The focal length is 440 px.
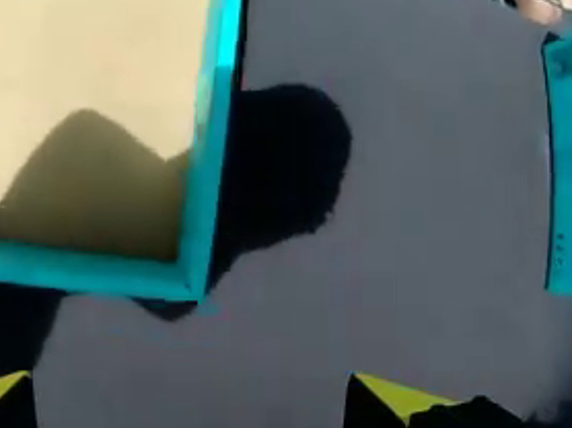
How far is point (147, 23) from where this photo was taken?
32.6cm

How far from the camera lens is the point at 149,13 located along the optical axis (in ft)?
1.071

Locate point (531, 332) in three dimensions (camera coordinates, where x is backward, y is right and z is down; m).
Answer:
(-0.437, 0.293, 0.132)

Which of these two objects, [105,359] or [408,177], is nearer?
[105,359]

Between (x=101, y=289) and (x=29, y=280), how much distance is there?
0.036 meters

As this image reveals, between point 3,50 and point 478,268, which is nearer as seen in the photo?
point 3,50

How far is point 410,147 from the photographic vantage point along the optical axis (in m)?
0.393

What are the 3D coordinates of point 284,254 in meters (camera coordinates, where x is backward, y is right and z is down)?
(-0.354, -0.001, 0.032)

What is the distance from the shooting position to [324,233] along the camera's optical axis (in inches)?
14.35

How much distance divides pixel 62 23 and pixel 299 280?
0.295 metres

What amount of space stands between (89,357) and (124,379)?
3.4 centimetres

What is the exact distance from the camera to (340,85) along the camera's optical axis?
14.76 inches

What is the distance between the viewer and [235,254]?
343 millimetres

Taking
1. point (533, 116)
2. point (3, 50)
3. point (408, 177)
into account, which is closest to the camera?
point (3, 50)

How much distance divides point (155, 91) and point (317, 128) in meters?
0.138

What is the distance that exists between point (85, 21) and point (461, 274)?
415mm

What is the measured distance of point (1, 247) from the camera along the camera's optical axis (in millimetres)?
243

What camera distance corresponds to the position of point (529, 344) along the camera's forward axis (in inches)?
17.20

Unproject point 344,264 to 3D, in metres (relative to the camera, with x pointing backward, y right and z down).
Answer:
(-0.369, 0.051, 0.042)

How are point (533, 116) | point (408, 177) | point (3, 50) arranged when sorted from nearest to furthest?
point (3, 50), point (408, 177), point (533, 116)

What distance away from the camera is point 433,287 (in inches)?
15.57

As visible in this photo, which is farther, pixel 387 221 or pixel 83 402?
pixel 387 221

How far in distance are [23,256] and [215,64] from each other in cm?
15.5
